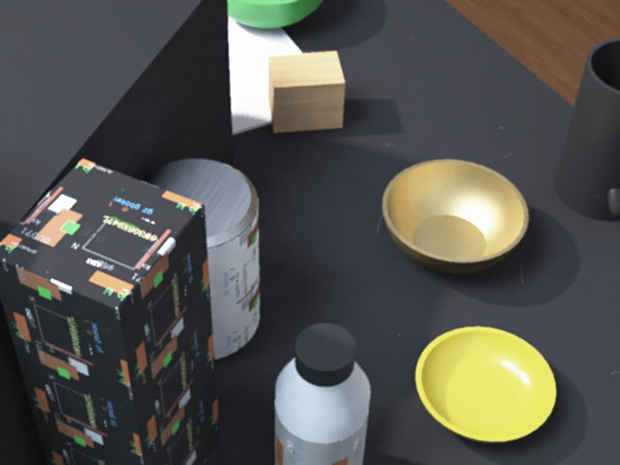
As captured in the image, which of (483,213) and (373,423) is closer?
(373,423)

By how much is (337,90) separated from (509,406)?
0.28 meters

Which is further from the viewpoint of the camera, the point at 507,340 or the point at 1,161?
the point at 507,340

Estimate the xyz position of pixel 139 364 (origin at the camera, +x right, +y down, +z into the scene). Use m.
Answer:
(-0.077, 0.059, 0.474)

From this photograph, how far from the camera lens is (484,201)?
0.74 m

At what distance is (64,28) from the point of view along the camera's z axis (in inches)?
24.12

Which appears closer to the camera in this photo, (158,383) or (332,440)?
(158,383)

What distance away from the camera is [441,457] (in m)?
0.62

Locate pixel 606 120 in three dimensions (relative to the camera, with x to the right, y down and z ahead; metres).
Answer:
(0.196, -0.074, 0.697)

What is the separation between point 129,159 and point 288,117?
0.22 metres

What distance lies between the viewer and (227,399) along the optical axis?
0.64m

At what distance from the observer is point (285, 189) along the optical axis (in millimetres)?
769

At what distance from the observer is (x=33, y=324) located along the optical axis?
47.8 cm

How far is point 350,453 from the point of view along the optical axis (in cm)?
55.5

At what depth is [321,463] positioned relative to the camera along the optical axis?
55.2 centimetres

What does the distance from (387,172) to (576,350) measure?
198 mm

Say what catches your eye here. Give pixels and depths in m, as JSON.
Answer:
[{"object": "bottle", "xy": [322, 401], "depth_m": 0.525}, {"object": "bowl", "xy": [485, 385], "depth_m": 0.648}]

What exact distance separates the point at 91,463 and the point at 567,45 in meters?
1.93
